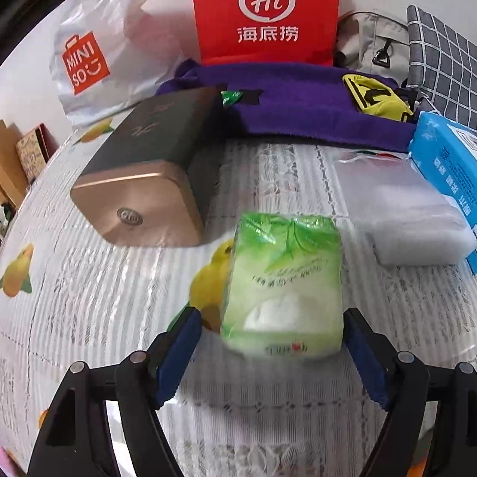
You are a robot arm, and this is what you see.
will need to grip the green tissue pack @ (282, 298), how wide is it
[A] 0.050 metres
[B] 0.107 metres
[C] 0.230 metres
[A]
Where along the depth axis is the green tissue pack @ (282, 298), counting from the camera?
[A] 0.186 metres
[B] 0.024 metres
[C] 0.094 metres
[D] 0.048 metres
[C]
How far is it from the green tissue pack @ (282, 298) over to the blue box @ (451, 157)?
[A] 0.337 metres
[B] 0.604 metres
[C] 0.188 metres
[C]
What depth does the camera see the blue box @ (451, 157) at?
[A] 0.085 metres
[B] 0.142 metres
[B]
